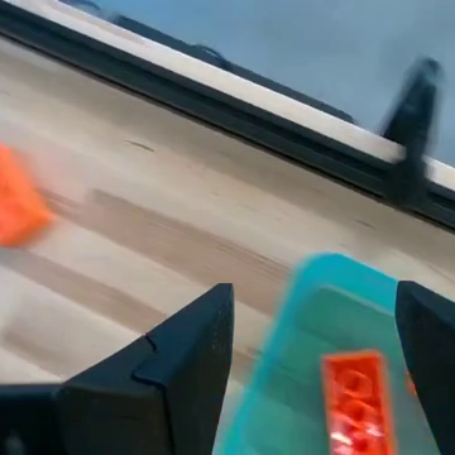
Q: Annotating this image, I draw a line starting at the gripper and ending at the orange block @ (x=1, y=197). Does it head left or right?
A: Left
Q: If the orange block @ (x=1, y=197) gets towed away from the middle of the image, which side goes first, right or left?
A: Left
